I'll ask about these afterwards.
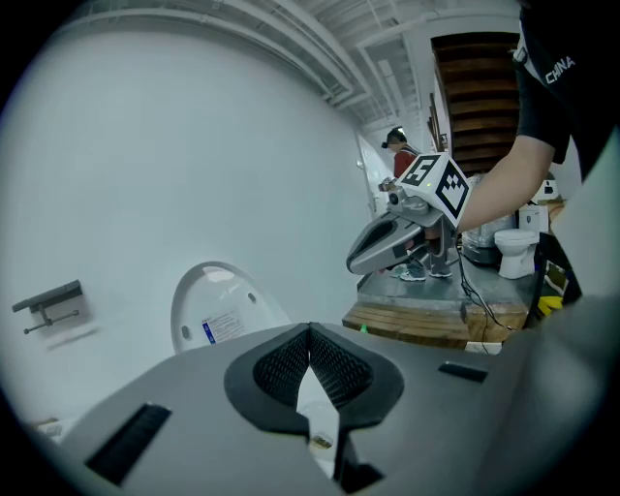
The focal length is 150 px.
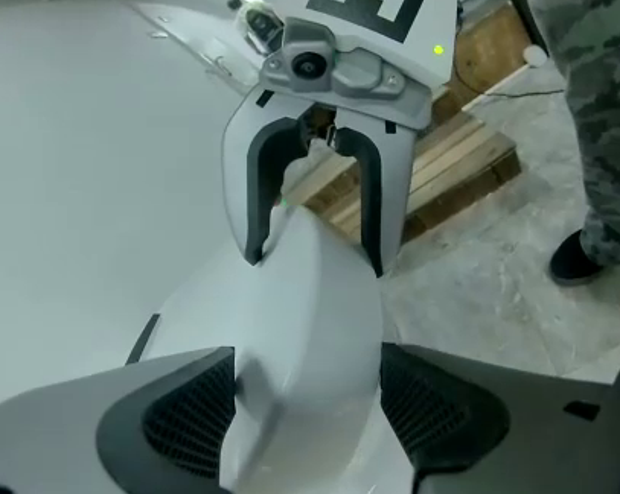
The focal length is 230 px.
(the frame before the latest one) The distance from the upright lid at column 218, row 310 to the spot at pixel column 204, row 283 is 10.8 cm.
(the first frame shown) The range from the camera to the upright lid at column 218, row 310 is 45.2 cm.
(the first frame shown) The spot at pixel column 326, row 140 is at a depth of 126.4 cm.
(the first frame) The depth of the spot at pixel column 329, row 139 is 129.5 cm.
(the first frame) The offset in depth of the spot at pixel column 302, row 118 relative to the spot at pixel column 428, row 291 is -19.0 cm.
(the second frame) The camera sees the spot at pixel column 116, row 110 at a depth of 79.6 cm.
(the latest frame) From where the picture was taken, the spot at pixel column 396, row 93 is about 10.6 cm away.
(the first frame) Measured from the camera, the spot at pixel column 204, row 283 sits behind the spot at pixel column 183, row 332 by 10.6 cm.
